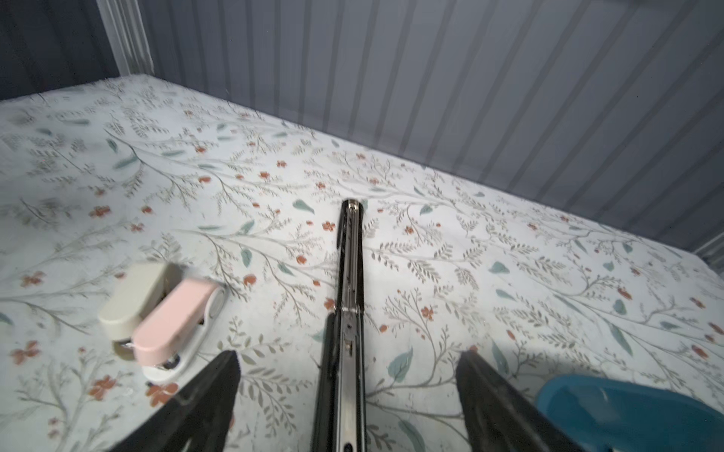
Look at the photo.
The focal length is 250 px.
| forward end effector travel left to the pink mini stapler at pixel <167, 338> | 1.9 inches. |
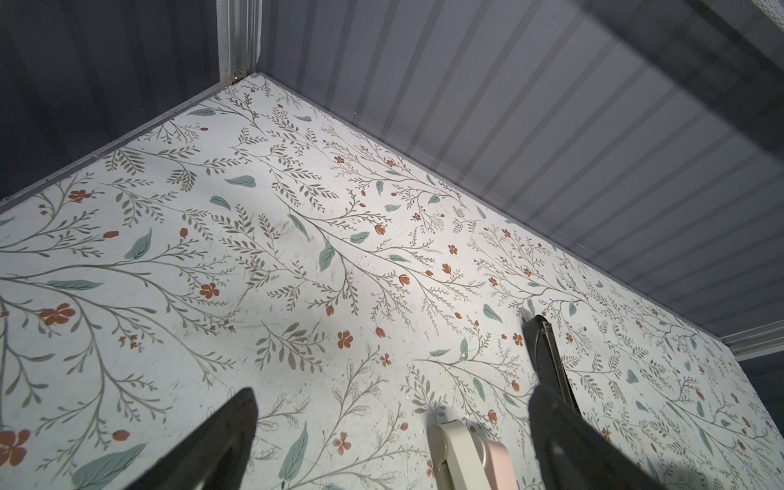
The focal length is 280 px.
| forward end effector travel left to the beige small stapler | 2.5 inches. |
